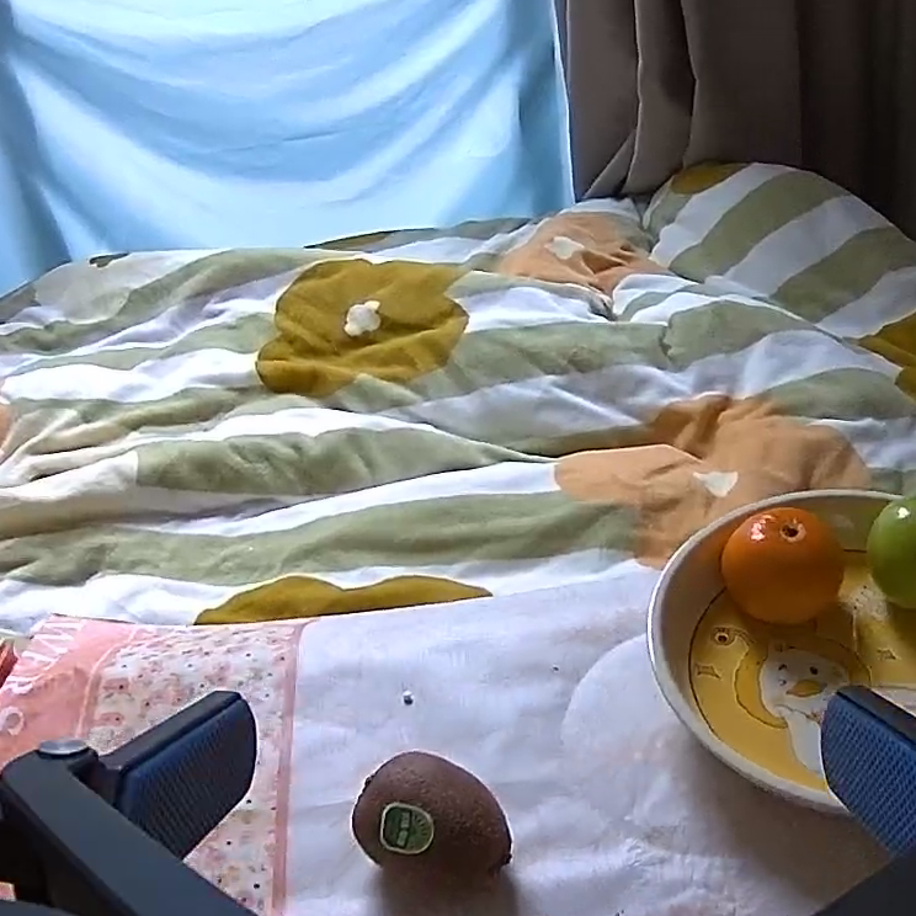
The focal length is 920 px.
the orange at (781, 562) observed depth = 41.0 centimetres
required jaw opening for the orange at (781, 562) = 5.7 centimetres
